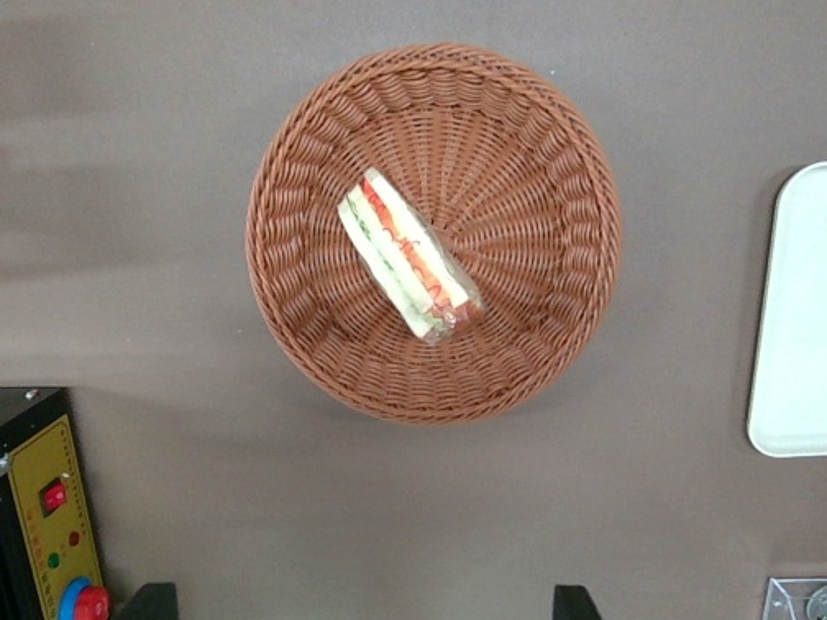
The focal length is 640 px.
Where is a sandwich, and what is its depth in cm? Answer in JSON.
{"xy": [409, 258], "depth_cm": 45.8}
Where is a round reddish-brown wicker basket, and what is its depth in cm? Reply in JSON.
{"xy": [543, 333], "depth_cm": 54.3}
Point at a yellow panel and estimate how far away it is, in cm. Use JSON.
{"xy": [45, 512], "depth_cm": 56.2}
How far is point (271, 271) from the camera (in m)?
0.512
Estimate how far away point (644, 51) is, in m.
0.498
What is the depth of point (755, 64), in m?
0.499
